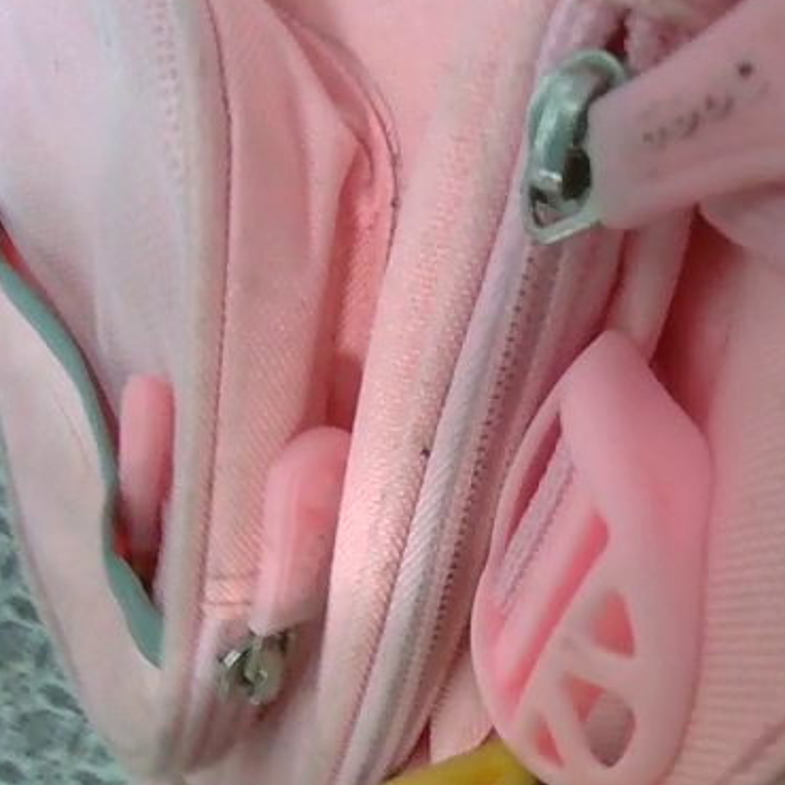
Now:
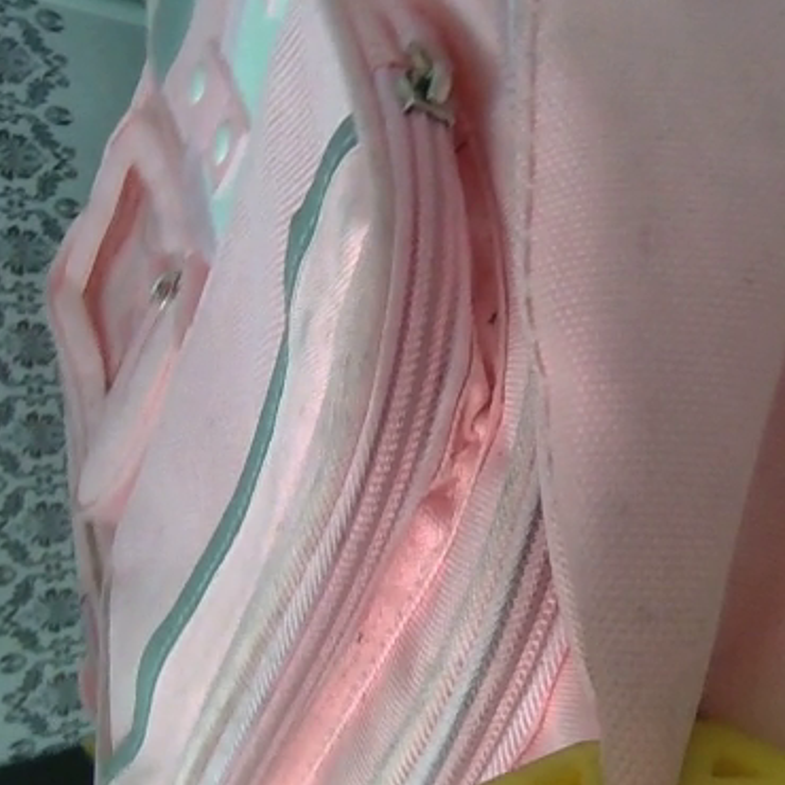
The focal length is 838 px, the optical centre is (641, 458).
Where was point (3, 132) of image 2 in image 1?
out of view
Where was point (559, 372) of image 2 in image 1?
moved
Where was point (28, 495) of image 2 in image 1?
out of view
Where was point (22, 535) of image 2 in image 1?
out of view
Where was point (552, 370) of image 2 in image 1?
moved
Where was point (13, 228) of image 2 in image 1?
out of view
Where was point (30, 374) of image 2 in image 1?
out of view
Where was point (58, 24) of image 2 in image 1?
out of view
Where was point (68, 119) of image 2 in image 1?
out of view
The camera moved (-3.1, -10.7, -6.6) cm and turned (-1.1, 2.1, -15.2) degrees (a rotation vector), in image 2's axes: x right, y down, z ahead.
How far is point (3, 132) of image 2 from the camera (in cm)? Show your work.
Same point in image 1: out of view, so can't triangulate
Estimated depth ≈ 52.3 cm
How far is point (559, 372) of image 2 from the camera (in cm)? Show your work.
Same point in image 1: it moved, so can't triangulate
Estimated depth ≈ 7.6 cm
